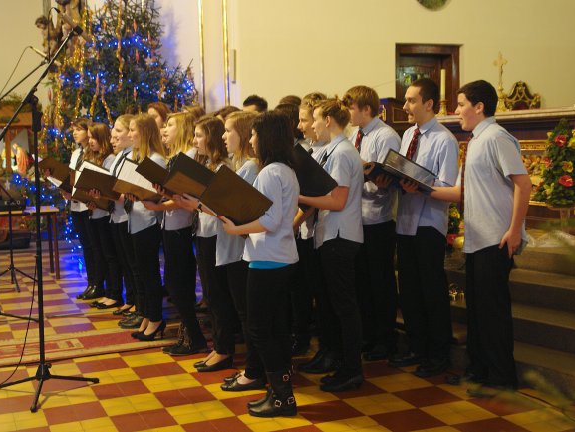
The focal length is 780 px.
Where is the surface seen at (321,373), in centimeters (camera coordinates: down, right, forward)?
(95, 21, 472)

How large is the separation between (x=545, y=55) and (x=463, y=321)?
20.9ft

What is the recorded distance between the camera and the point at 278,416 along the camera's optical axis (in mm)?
3954

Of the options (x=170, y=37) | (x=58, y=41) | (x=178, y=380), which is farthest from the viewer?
(x=58, y=41)

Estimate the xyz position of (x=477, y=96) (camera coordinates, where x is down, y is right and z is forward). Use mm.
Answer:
(-633, 1008, 4118)

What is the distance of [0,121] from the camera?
1539cm

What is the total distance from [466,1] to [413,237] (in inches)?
251

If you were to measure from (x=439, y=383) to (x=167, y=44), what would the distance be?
7.73m

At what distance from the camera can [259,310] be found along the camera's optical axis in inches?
152

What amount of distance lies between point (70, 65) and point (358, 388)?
276 inches

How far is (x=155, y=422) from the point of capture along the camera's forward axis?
12.9 feet

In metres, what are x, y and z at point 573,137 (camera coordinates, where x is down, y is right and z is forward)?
(-0.62, 2.27, 6.16)

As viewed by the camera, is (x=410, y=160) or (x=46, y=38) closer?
(x=410, y=160)

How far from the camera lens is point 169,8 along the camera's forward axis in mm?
10815

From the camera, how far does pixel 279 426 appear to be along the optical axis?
12.5ft

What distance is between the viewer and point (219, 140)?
4610 millimetres

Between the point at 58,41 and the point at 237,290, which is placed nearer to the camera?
the point at 237,290

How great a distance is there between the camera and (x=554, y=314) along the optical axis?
4709 mm

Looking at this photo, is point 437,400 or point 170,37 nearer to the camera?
point 437,400

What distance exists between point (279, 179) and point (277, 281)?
0.51 meters

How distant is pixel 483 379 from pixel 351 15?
20.3ft

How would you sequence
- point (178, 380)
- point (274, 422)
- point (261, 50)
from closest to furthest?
1. point (274, 422)
2. point (178, 380)
3. point (261, 50)

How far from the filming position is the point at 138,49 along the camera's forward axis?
9920 millimetres
